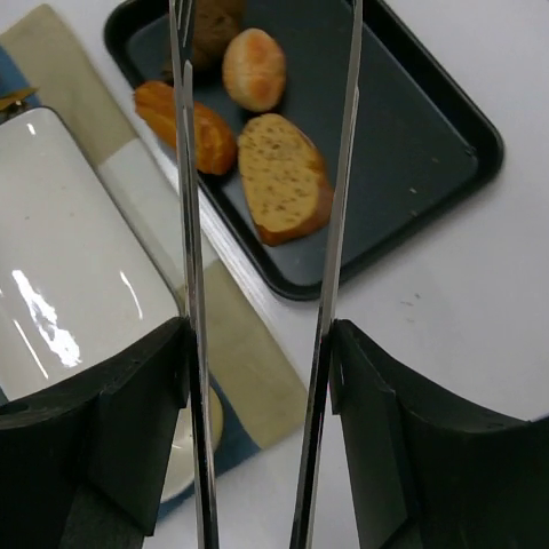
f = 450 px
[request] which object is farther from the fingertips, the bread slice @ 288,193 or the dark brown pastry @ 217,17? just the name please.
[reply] The dark brown pastry.
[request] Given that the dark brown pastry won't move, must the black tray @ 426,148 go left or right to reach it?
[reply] Left.
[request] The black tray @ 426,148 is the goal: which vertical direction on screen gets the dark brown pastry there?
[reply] Down.
